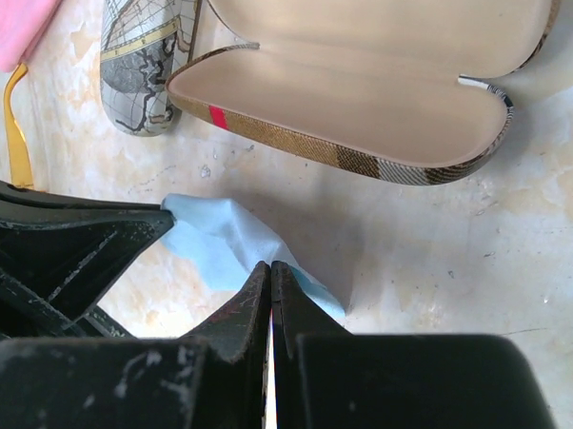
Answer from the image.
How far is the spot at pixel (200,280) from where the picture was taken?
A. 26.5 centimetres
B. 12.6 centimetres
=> A
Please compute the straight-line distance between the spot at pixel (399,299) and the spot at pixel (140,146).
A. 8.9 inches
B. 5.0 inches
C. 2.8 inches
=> A
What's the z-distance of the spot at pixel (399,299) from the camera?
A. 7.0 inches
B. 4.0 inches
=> A
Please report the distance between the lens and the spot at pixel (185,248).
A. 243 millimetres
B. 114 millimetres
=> A
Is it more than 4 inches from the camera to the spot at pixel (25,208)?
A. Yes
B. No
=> A
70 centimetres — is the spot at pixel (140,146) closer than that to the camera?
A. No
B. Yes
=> B
